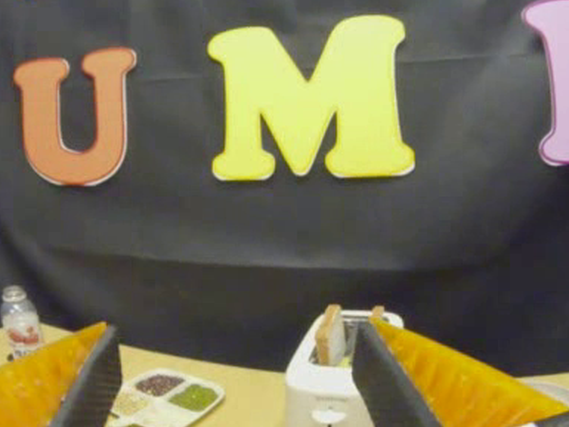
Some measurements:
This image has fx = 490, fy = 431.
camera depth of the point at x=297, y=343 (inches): 33.5
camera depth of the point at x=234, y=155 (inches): 32.7
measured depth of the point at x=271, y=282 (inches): 33.0
